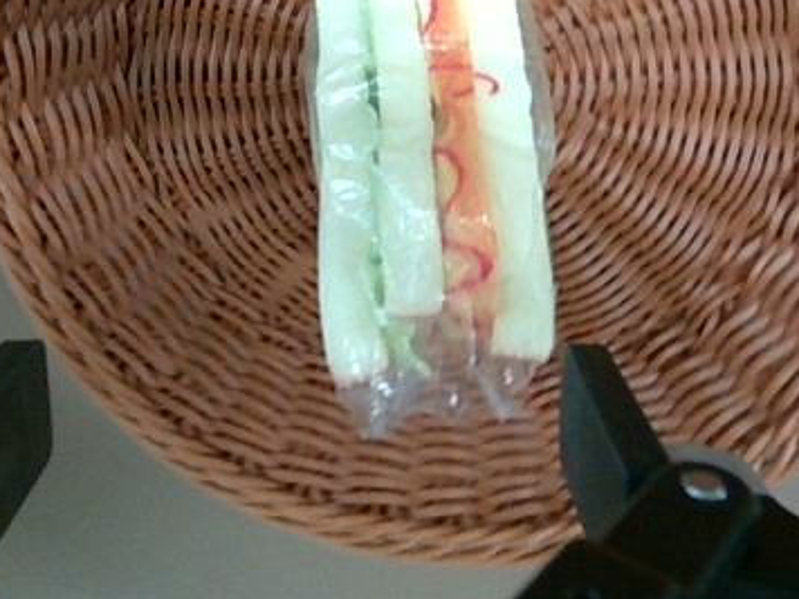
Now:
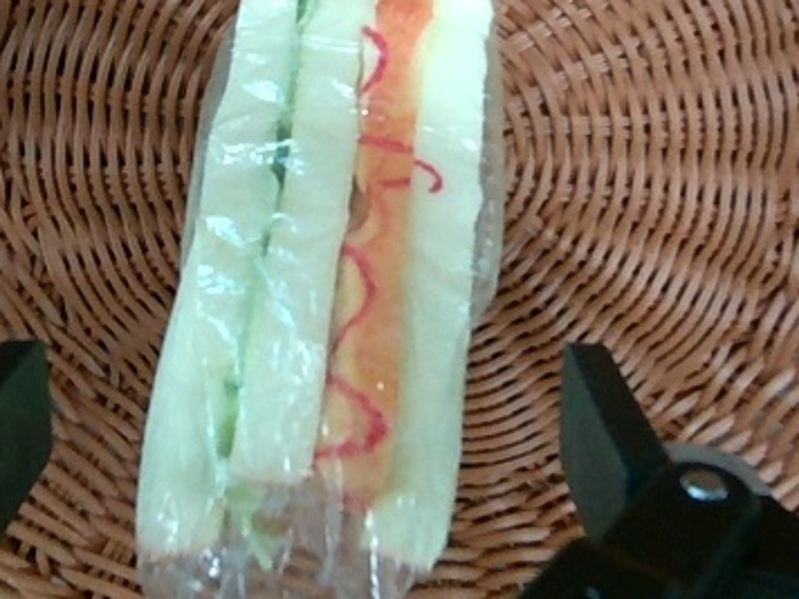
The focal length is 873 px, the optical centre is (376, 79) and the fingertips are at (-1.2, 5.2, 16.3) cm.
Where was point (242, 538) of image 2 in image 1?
[406, 358]
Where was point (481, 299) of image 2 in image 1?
[546, 164]
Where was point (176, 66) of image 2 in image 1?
[269, 53]
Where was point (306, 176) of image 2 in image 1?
[395, 100]
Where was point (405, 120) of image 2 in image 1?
[460, 45]
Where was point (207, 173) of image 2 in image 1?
[321, 116]
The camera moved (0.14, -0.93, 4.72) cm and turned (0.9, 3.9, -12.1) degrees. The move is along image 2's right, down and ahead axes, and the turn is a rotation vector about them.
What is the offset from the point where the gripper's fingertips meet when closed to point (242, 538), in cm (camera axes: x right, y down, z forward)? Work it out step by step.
Same point in image 1: (406, 358)
Lens distortion: small
With the camera's turn undone = (406, 358) rotated by (-0.9, -3.9, 12.1) degrees = (286, 368)
Parallax in y = 368 - 538 = -170 px
Pixels from centre = 368 - 79 = 289 px
Depth = (focal length × move down - pixels from centre × move ahead) / parallax = (873 × (-0.93) - 289 × 4.72) / (-170) = (-811.89 - 1364.08) / (-170) = -2175.97 / (-170) = 12.8 cm
Right of the camera = (x - centre x) × depth / focal length = (242 - 376) × 12.8 / 873 = -2.0 cm
Down from the camera = (y - centre y) × depth / focal length = (538 - 79) × 12.8 / 873 = 6.7 cm
From the fingertips = (right, down, depth) - fingertips = (-2.0, 6.7, 12.8) - (-1.2, 5.2, 16.3) = (-0.8, 1.5, -3.5) cm
If I closed now, would that point be between the fingertips? maybe
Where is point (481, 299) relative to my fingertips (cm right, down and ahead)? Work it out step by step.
Same point in image 1: (546, 164)
Lens distortion: small
With the camera's turn undone = (546, 164) rotated by (-0.9, -3.9, 12.1) degrees = (463, 204)
Parallax in y = 204 - 299 = -95 px
Pixels from centre = 204 - 79 = 125 px
Depth = (focal length × move down - pixels from centre × move ahead) / parallax = (873 × (-0.93) - 125 × 4.72) / (-95) = (-811.89 - 590) / (-95) = -1401.89 / (-95) = 14.8 cm
Right of the camera = (x - centre x) × depth / focal length = (481 - 376) × 14.8 / 873 = 1.8 cm
Down from the camera = (y - centre y) × depth / focal length = (299 - 79) × 14.8 / 873 = 3.7 cm
From the fingertips = (right, down, depth) - fingertips = (1.8, 3.7, 14.8) - (-1.2, 5.2, 16.3) = (3.0, -1.5, -1.5) cm
If I closed now, would that point be between the fingertips? maybe
